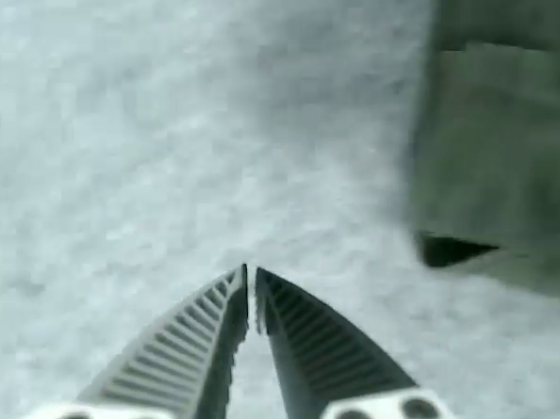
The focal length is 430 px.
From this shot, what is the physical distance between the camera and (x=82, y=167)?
0.185 m

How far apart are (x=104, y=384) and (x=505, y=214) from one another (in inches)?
6.11

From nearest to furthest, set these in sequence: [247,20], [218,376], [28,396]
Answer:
1. [218,376]
2. [247,20]
3. [28,396]

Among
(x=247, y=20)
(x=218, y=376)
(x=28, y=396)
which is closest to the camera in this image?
(x=218, y=376)

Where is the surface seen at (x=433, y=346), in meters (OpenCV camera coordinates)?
(0.070, 0.063, 0.199)

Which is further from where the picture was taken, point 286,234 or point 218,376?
point 286,234

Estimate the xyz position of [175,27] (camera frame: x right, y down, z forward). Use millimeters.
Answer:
(-41, -71, 167)

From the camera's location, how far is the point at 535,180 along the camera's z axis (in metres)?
0.167

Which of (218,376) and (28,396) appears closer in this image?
(218,376)

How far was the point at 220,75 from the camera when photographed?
17.1 cm

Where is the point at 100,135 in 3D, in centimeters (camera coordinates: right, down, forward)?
(-7.6, -3.1, 18.1)

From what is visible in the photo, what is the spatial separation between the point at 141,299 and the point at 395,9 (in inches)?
6.69

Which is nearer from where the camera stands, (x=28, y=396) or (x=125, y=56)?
(x=125, y=56)

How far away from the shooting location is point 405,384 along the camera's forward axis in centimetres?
8.2

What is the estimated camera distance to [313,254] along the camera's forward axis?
194 mm

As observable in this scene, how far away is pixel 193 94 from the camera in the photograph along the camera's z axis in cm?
17.3

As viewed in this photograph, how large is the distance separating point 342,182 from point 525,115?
0.073m

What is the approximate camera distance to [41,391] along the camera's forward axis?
9.14 inches

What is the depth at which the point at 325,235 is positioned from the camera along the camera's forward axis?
0.191 metres

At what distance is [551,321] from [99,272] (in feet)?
0.672

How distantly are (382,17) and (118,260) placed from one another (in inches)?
6.15

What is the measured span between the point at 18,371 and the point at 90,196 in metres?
0.114

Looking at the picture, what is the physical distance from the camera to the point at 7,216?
0.195 metres
